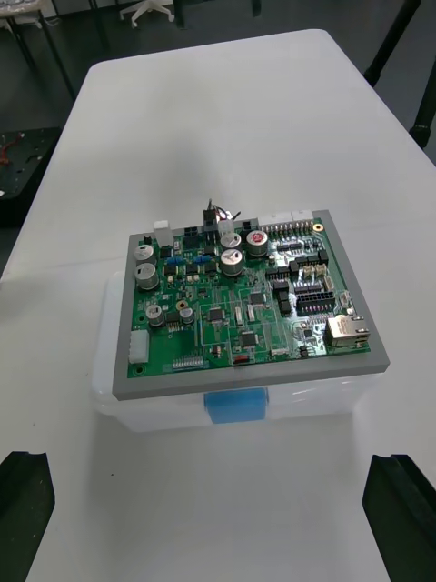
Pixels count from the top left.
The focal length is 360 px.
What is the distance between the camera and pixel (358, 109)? Around 0.737 m.
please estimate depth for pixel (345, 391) 0.307 m.
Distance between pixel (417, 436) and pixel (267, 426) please It's about 0.143 m.
